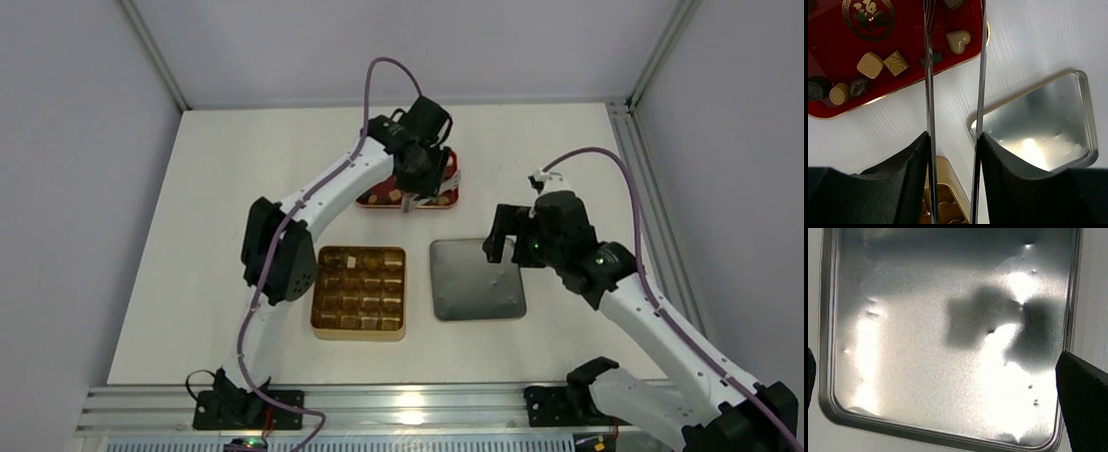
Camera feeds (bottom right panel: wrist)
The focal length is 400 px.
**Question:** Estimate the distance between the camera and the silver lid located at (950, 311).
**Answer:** approx. 28.9 cm

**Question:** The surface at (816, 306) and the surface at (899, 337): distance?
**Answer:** approx. 7.5 cm

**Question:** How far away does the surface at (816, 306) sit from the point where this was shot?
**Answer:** approx. 31.6 cm

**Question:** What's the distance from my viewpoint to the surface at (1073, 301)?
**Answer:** approx. 26.7 cm

